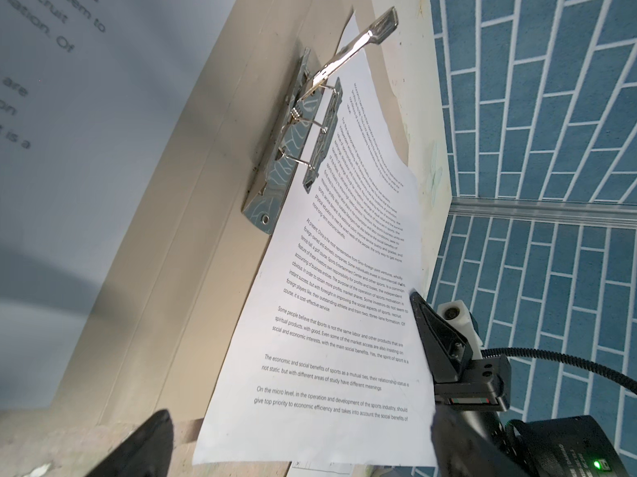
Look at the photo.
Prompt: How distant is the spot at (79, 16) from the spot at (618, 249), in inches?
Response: 34.5 inches

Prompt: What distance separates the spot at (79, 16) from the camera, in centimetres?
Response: 8.5 centimetres

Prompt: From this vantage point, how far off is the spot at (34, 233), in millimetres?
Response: 80 millimetres

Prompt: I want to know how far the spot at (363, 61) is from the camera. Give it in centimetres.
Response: 24.4 centimetres

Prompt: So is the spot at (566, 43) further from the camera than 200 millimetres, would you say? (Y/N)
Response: Y

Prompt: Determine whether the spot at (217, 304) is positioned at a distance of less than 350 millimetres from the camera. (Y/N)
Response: Y

